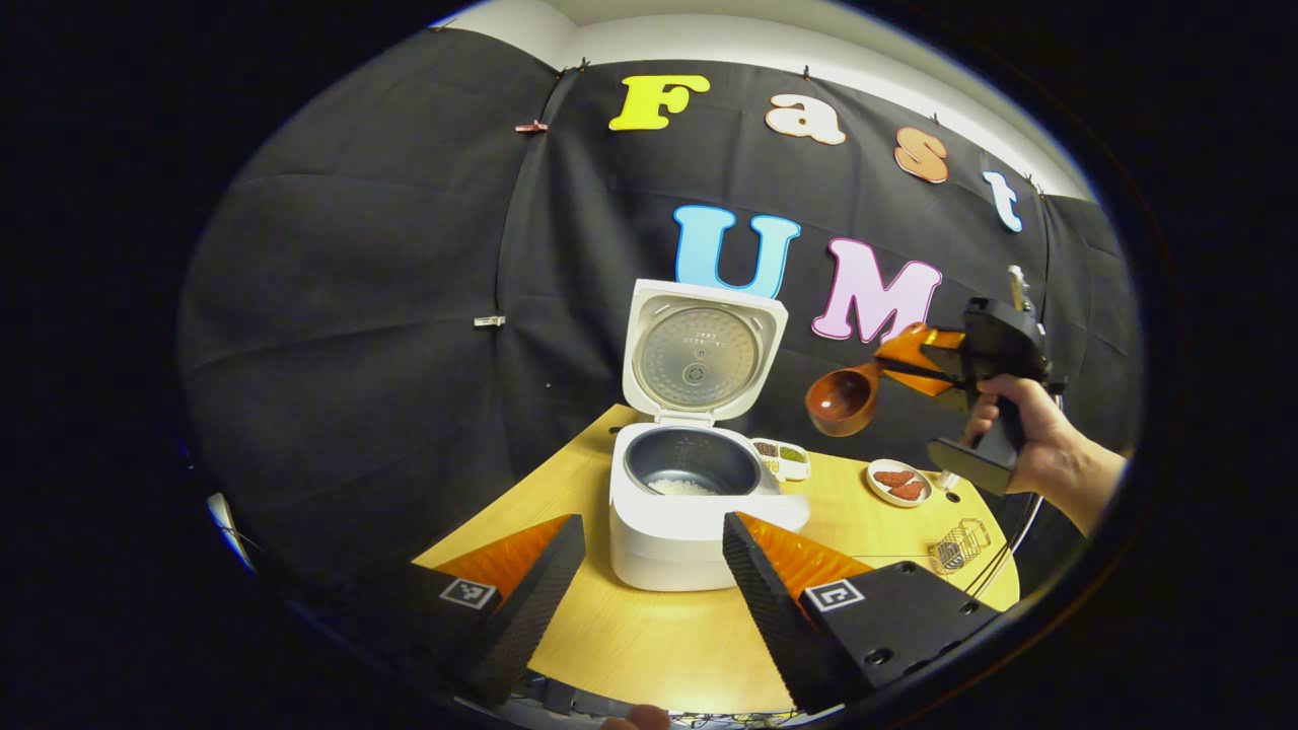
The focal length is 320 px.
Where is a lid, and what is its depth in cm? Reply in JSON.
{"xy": [705, 331], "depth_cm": 48.1}
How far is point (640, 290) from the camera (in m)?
0.442
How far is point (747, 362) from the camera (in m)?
0.514
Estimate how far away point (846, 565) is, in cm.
7.8
